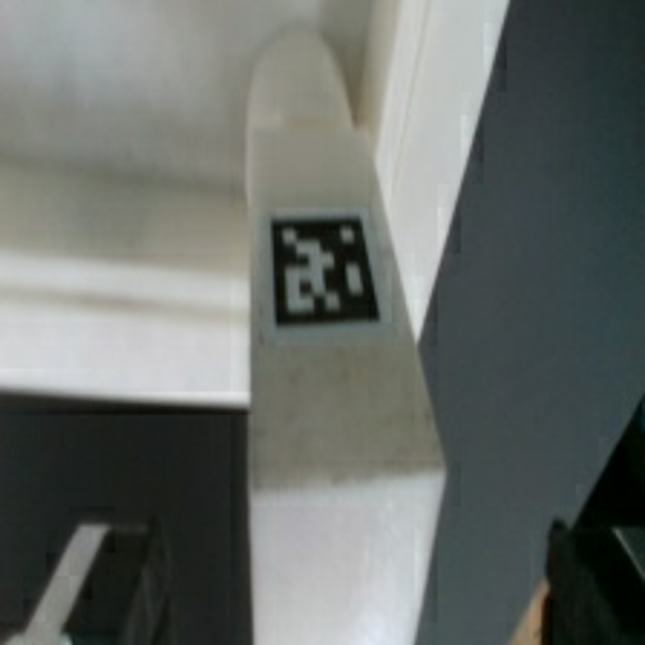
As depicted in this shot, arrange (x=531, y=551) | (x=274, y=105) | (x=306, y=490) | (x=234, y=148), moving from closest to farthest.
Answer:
(x=306, y=490)
(x=274, y=105)
(x=234, y=148)
(x=531, y=551)

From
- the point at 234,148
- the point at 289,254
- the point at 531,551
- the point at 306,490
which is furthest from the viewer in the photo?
the point at 531,551

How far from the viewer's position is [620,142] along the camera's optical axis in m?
0.18

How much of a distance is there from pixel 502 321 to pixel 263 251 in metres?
0.14

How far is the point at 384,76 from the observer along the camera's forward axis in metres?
0.12

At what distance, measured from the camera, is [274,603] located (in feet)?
0.28

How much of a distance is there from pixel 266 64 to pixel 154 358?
62mm

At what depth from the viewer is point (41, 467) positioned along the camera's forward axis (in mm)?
193

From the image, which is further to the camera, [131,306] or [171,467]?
[171,467]

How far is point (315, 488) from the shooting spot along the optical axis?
2.94 inches

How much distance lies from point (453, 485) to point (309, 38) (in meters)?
0.16

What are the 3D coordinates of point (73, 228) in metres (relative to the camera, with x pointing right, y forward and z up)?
(-0.080, 0.144, 0.016)

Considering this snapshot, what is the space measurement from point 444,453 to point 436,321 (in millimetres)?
51

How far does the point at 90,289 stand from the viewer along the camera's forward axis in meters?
0.14

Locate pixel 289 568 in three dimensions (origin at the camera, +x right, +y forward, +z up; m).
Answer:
(-0.007, 0.081, -0.025)

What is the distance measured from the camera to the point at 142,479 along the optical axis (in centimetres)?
20.4

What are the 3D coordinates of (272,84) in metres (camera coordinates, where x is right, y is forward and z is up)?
(-0.016, 0.132, 0.038)

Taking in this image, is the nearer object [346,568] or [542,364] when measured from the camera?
[346,568]

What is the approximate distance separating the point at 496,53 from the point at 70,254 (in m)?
0.14

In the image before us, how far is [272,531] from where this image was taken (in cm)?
7.6

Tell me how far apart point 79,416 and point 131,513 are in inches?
1.52

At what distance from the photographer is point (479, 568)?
10.58 inches

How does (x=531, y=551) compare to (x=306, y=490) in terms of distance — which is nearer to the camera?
(x=306, y=490)
